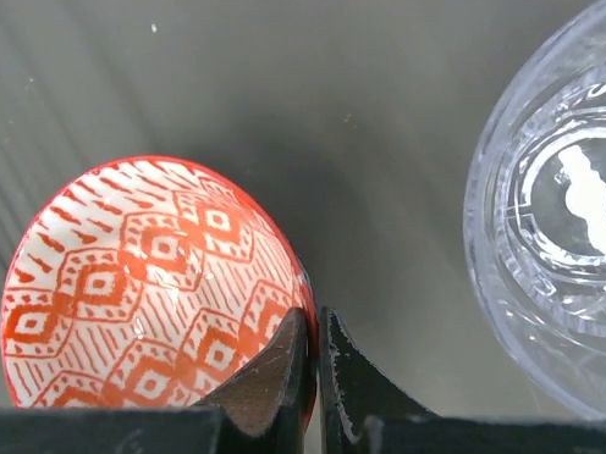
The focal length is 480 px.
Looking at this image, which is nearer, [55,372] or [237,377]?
[237,377]

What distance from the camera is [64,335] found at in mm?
176

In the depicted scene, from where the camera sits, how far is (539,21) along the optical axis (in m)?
0.16

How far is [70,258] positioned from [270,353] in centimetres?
10.5

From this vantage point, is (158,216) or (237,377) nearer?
(237,377)

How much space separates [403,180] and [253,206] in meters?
0.06

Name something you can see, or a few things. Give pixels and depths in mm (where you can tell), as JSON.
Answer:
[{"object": "clear glass tumbler", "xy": [602, 214]}, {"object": "patterned bowl", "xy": [144, 281], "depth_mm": 185}]

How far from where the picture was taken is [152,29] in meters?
0.20

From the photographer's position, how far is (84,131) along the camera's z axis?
21.9cm

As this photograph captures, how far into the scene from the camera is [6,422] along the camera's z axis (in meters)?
0.03

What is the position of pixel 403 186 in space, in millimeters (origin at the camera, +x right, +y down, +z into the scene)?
(37, -15, 177)

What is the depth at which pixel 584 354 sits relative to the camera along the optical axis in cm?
16.2

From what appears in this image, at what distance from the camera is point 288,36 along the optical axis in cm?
18.5

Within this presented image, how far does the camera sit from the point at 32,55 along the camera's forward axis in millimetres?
224

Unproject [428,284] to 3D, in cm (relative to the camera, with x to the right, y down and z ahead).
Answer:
(4.7, 2.2, 17.7)

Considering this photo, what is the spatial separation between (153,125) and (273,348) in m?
0.14

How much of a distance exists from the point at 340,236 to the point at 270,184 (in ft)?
0.11

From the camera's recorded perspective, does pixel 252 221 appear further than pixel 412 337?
No
